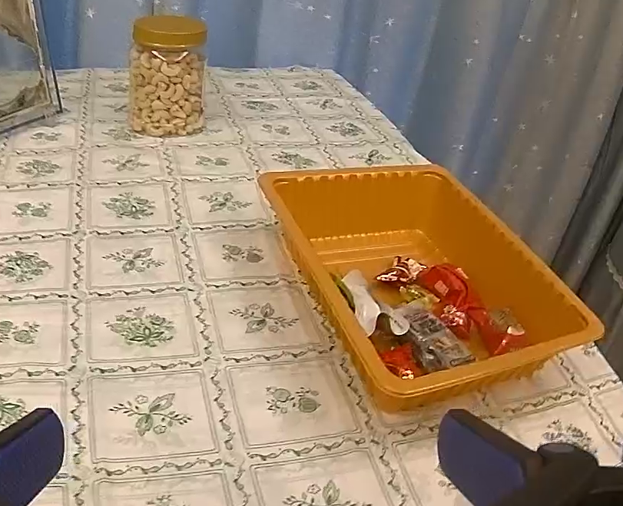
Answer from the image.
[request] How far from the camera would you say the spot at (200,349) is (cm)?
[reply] 42.0 cm
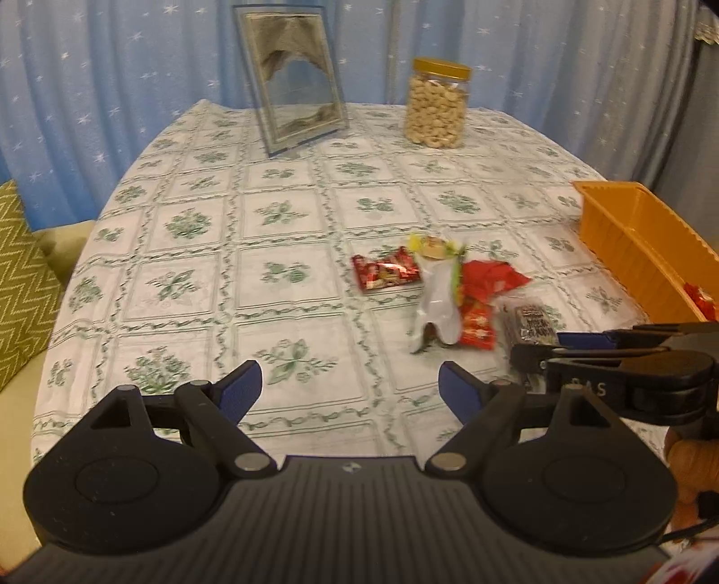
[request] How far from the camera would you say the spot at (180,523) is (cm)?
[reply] 4.0 cm
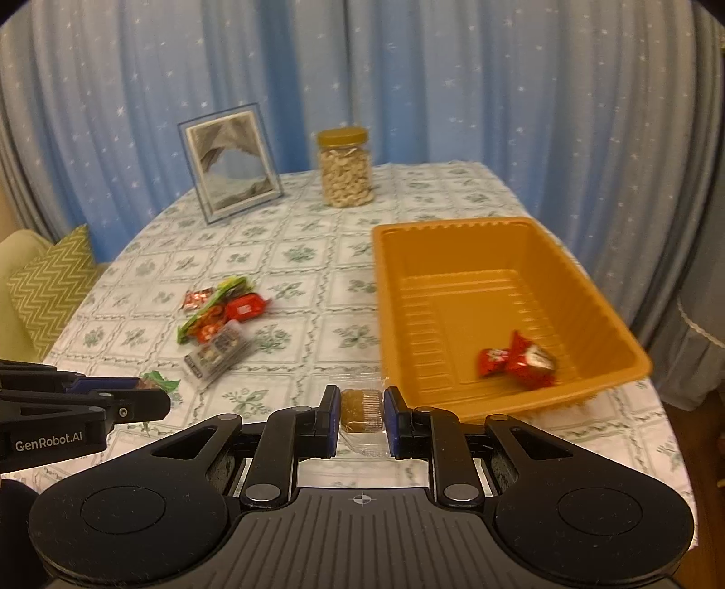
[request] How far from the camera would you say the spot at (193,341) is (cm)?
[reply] 36.3 cm
